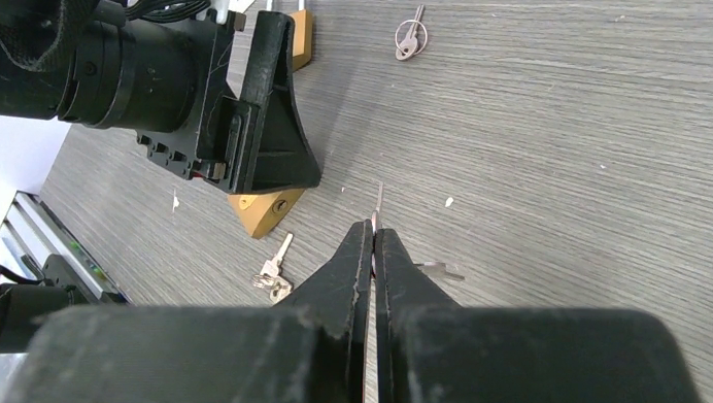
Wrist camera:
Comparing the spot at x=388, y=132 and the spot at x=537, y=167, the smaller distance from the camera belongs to the spot at x=537, y=167.
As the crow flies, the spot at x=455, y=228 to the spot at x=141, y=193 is 14 inches.
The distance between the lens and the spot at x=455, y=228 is 10 inches.
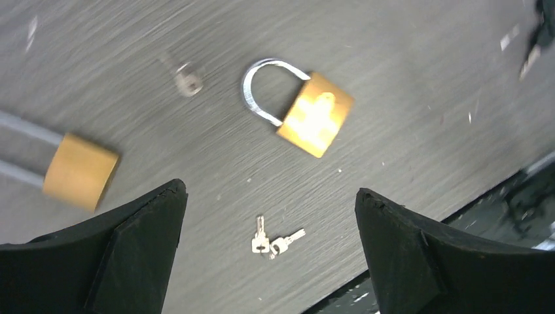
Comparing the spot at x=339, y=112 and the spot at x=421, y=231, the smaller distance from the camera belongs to the spot at x=421, y=231.
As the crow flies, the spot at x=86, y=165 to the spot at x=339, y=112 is 9 inches.
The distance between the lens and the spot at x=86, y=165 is 9 inches.
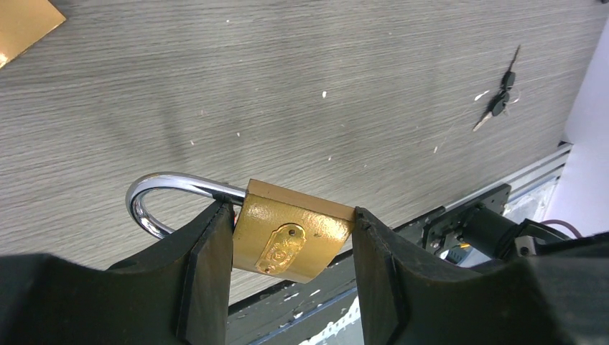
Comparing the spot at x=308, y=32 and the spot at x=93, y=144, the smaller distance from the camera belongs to the spot at x=93, y=144.
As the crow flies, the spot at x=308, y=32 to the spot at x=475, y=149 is 12 inches.
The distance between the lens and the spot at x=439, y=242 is 18 inches.
